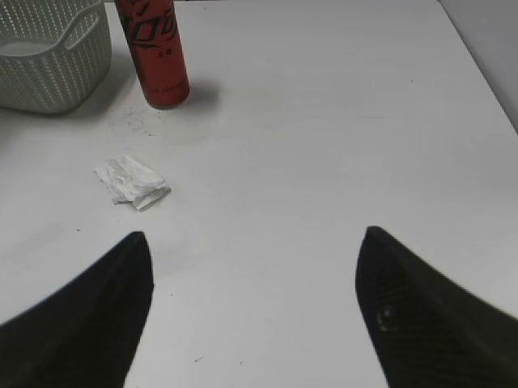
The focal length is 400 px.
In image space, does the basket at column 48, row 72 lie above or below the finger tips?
above
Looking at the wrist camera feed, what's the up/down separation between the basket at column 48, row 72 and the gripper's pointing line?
0.6 cm up
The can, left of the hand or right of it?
left
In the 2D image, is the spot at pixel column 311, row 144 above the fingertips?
yes
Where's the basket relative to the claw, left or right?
left
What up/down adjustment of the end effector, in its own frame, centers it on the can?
2.7 cm up
